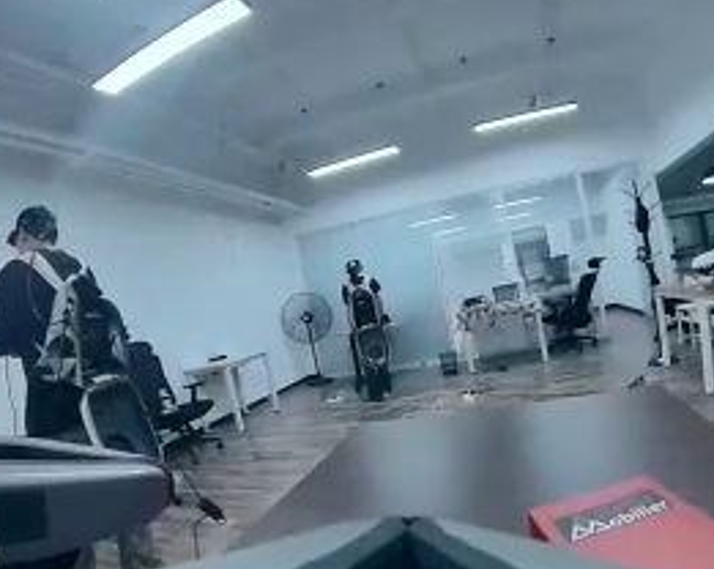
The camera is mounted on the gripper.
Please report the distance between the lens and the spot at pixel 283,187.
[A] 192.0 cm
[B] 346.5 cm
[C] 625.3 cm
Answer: C
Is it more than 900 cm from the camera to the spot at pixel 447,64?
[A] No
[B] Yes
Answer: A
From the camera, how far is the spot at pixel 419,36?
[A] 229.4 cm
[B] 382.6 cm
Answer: B
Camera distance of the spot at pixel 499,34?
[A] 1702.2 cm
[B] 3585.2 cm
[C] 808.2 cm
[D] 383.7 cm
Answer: D
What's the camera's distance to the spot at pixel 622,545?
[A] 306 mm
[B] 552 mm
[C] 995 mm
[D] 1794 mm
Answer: A
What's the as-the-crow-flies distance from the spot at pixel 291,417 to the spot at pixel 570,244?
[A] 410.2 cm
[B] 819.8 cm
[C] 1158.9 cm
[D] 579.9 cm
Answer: A
